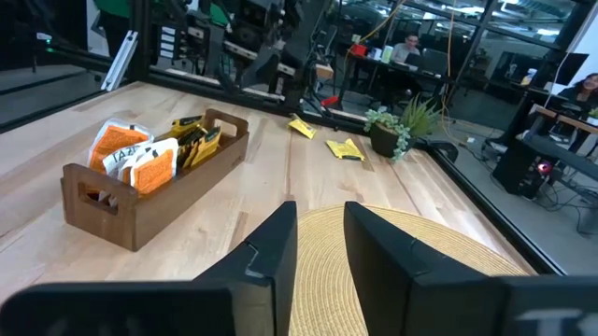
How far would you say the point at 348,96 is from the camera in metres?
4.095

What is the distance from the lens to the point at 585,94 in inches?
125.09

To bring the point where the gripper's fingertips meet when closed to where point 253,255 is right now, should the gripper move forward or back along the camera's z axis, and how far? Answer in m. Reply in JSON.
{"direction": "back", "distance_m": 0.043}

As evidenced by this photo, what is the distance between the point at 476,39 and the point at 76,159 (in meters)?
4.621

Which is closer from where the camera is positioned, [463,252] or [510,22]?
[463,252]

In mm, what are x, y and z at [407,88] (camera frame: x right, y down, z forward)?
(1465, -1036, 3984)

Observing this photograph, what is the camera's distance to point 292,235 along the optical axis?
0.269ft

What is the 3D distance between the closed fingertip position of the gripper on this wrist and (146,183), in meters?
0.225

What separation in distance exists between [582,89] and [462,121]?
1.278 meters

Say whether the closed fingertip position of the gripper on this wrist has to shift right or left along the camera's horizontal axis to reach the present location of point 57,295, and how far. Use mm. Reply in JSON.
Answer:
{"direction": "left", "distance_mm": 37}

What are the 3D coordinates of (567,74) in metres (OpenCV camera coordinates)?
(2.980, -1.018, 3.299)

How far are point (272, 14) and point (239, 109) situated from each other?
1.002 feet

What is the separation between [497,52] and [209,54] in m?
4.553

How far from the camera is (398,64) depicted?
3.856 m

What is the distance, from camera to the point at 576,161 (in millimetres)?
2681

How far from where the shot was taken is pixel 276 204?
397mm

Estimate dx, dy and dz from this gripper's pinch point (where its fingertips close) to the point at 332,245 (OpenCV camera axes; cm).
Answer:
(3.0, 7.2, 23.9)

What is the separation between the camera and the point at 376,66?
3936 millimetres

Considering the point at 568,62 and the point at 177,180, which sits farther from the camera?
the point at 568,62

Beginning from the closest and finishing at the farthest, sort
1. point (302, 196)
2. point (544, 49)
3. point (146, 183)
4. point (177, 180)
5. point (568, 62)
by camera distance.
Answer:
point (146, 183) < point (177, 180) < point (302, 196) < point (568, 62) < point (544, 49)

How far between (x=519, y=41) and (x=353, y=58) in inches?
81.12

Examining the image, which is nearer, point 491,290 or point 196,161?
point 491,290

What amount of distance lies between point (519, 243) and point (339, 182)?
0.280 metres

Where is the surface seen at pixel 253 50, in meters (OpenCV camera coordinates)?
(-0.064, -0.172, 0.448)

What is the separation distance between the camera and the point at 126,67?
64.9 cm

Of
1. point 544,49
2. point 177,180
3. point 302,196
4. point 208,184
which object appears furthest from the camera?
point 544,49

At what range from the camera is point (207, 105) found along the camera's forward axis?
0.675 m
